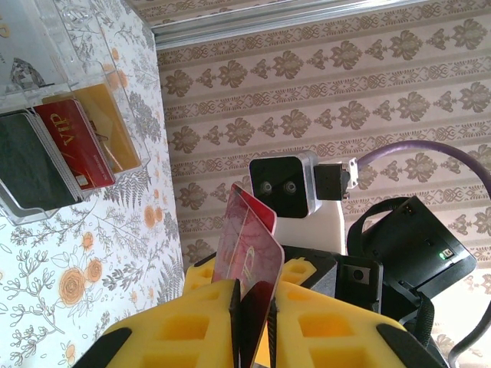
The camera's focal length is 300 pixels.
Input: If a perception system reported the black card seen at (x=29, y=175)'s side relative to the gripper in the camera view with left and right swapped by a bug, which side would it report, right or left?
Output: Right.
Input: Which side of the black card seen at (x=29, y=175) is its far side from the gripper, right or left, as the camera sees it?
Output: Left.
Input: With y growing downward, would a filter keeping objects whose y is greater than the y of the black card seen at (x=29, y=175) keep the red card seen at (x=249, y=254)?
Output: Yes.
